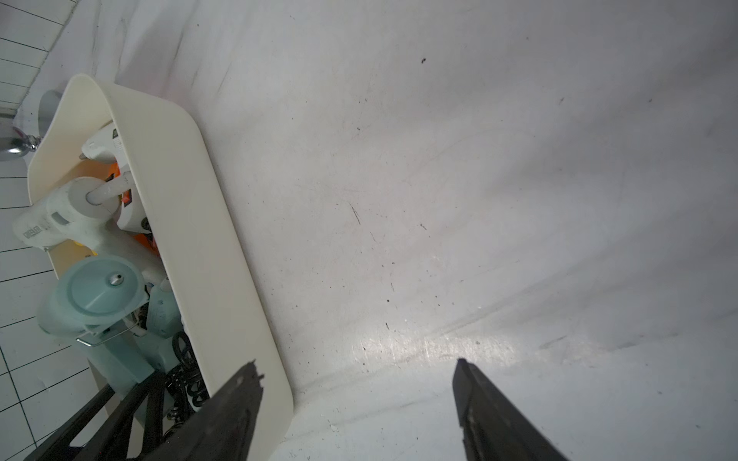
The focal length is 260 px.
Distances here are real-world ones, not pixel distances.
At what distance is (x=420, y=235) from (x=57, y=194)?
31.6 centimetres

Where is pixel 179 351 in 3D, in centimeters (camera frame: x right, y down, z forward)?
(-16.5, 10.3, 23.7)

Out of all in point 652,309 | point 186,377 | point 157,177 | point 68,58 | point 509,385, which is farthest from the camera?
point 68,58

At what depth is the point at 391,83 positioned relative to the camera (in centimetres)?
17.2

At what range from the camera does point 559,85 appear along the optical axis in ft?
0.440

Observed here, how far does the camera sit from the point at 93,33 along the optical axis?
32.2cm

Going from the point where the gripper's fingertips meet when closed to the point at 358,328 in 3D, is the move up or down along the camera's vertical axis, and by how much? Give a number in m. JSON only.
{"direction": "down", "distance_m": 0.027}

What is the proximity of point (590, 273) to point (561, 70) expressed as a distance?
0.102 meters

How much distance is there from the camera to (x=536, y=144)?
0.143m

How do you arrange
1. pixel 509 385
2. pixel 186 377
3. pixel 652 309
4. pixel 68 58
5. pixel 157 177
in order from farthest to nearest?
pixel 68 58
pixel 186 377
pixel 157 177
pixel 509 385
pixel 652 309

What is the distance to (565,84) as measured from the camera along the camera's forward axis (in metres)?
0.133

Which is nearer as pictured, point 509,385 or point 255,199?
point 509,385

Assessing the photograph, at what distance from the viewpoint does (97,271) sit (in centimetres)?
20.9

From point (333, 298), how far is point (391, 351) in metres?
0.062

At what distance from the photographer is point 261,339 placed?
9.95 inches

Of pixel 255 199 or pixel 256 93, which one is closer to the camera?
pixel 256 93

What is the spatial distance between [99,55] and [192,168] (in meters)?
0.244

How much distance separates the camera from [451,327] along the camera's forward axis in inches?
7.16

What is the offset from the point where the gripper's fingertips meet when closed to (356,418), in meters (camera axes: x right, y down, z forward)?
(-0.004, 0.110, 0.141)

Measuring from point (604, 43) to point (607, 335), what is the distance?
0.464 feet

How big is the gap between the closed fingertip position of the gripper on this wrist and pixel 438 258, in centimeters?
10.4

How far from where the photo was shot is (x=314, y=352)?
245 mm

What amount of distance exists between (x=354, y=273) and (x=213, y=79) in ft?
0.708

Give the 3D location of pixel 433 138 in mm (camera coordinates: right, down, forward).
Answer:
(48, -55, 166)

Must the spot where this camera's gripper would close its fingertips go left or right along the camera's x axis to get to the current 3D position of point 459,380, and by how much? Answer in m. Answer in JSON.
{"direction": "right", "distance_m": 0.037}

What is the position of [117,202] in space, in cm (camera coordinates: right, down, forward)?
(-22.6, -2.4, 24.1)

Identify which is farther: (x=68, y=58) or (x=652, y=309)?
(x=68, y=58)
